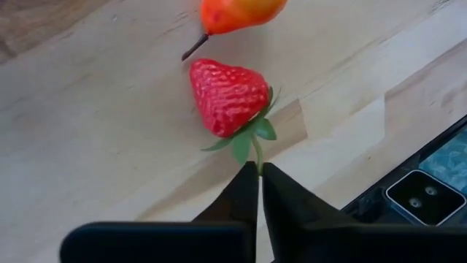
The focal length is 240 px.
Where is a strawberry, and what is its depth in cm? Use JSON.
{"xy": [232, 93], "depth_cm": 9.4}
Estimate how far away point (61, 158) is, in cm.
9.6
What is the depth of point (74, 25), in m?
0.08
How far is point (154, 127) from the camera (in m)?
0.11
